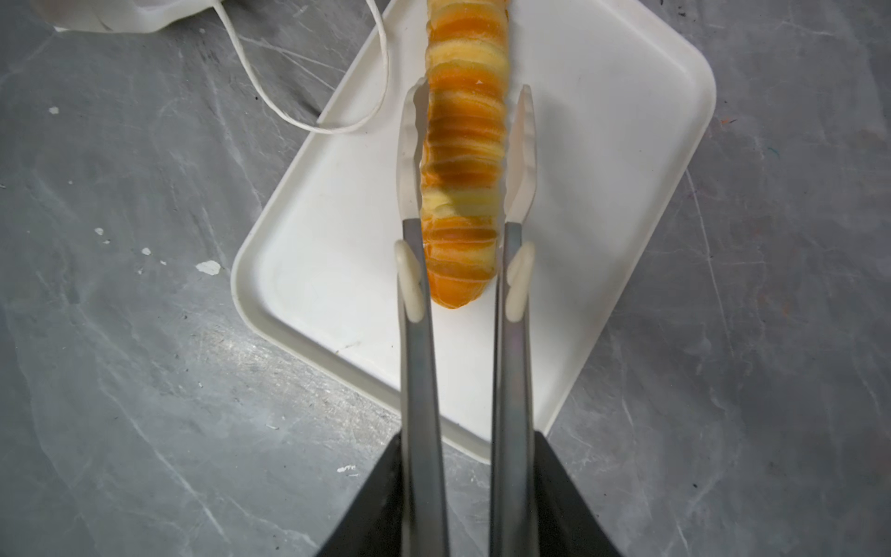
Q1. If the image is split into two equal columns numbered 0 and 1 from the left, which holds the white tray at <617, 76>, column 1 or column 0?
A1. Column 1.

Q2. If one arm comes in from the left edge of the photo and another from the right, which arm is nearer to the white tray at <617, 76>, right or left?
A2. Right.

